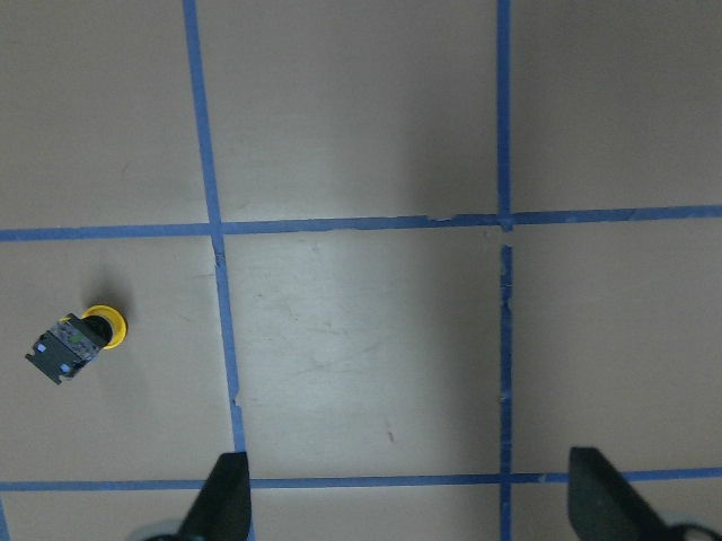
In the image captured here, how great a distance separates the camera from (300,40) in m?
0.402

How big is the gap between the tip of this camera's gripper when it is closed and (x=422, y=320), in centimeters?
29.1

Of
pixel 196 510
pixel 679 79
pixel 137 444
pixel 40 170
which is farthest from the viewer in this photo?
pixel 137 444

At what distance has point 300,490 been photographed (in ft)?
1.596

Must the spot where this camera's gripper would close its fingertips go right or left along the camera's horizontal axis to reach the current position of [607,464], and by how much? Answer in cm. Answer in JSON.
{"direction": "right", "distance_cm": 4.9}

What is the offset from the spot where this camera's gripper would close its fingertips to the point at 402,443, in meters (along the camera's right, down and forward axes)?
(0.022, 0.098, 0.314)

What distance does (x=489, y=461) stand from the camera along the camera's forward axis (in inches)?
18.73

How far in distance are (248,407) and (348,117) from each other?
266 mm

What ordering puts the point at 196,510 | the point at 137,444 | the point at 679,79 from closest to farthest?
the point at 196,510
the point at 679,79
the point at 137,444

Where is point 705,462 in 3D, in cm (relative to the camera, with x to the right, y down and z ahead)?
(30.9, 17.2, 47.1)

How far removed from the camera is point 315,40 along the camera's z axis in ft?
1.319

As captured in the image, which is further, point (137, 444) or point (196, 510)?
point (137, 444)

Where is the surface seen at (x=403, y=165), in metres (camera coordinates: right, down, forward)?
(0.031, -0.087, 0.421)

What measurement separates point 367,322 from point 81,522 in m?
0.340

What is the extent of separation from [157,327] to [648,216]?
0.422 meters

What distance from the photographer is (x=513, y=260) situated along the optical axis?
435 millimetres

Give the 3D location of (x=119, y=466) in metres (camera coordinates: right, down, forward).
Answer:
(-0.228, 0.180, 0.486)

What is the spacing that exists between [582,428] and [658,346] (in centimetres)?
9.7

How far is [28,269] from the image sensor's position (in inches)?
17.60

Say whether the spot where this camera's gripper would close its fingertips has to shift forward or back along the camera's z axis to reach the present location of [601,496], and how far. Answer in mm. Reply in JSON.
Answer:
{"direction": "back", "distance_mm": 36}

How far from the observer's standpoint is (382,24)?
0.399 meters

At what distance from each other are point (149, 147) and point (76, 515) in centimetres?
35.7

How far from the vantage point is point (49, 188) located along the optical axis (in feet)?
1.415

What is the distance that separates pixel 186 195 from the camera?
1.410 ft

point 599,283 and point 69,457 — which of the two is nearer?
point 599,283

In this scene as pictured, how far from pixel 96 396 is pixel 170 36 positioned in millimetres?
316

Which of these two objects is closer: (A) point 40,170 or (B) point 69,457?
(A) point 40,170
